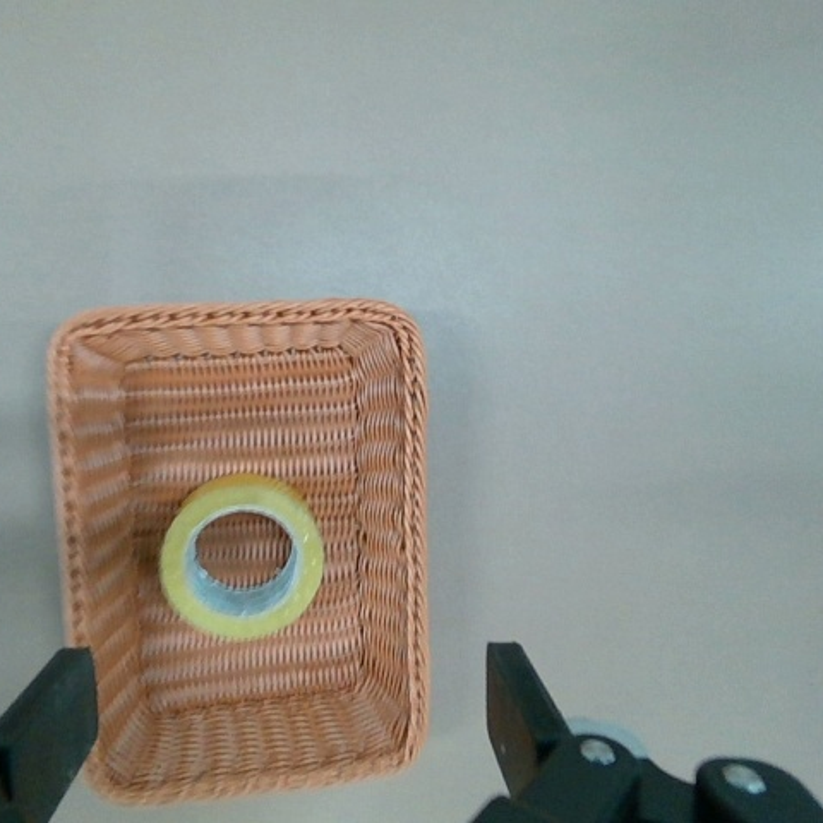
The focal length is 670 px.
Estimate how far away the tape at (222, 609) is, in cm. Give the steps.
Physical span ≈ 11.4 cm
Edges: (217, 635), (269, 479)
Apparent span = √((269 - 217)² + (635 - 479)²) = 164 px
Distance = focal length × physical span / apparent span = 670 × 11.4 / 164 = 46.6 cm
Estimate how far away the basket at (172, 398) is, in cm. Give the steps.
Physical span ≈ 24.2 cm
Edges: (62, 559), (423, 541)
Apparent span = √((423 - 62)² + (559 - 541)²) = 361 px
Distance = focal length × physical span / apparent span = 670 × 24.2 / 361 = 44.9 cm
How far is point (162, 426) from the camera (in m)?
0.485
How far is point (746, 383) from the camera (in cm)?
53.6
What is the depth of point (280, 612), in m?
0.462
